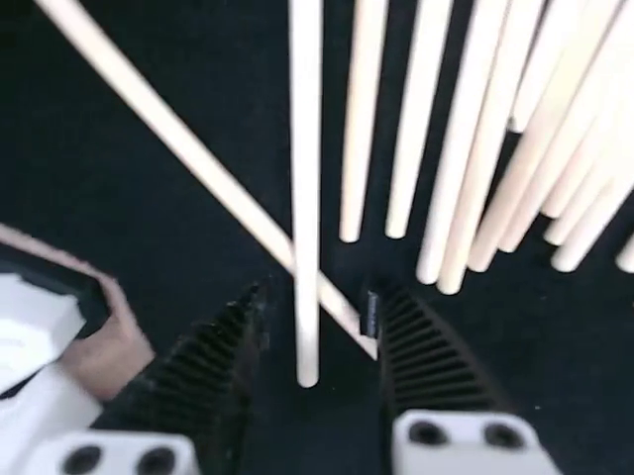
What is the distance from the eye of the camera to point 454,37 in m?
0.091

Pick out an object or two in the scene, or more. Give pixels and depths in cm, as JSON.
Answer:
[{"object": "crossing chopstick", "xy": [178, 149], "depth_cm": 10.4}]

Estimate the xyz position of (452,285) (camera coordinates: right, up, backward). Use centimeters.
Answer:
(3.6, -1.4, -11.5)

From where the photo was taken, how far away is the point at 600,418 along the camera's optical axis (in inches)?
5.75

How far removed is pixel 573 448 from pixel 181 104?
166 mm

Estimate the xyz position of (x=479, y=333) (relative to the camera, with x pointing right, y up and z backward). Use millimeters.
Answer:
(49, -30, -130)

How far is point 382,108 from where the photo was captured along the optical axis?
99 mm

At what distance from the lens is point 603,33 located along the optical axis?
8.9cm

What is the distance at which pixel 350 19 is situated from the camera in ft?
0.298

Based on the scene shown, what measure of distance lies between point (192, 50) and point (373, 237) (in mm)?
61

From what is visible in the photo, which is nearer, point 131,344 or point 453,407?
point 453,407

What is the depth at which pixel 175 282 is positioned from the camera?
12.4cm

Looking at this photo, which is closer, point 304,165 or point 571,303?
point 304,165

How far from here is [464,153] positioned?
0.098 m

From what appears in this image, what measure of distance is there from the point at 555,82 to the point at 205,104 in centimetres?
7.4

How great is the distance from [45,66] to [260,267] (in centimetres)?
6.7

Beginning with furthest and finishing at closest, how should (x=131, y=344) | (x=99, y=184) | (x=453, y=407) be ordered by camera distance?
1. (x=131, y=344)
2. (x=99, y=184)
3. (x=453, y=407)

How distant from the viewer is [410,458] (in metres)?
0.072
